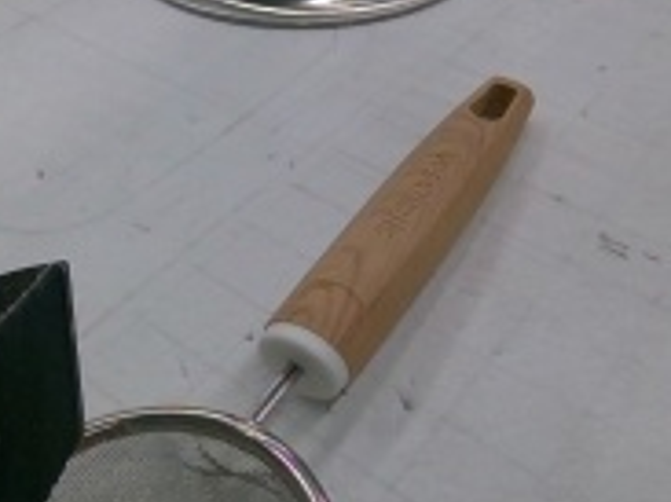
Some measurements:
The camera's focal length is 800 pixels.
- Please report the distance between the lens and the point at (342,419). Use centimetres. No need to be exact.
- It's about 17 centimetres away.
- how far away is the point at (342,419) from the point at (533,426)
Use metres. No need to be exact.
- About 0.04 metres apart.
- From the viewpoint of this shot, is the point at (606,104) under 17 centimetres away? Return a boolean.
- False
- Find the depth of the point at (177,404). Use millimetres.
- Maybe 155 millimetres.
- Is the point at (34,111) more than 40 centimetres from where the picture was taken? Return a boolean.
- False
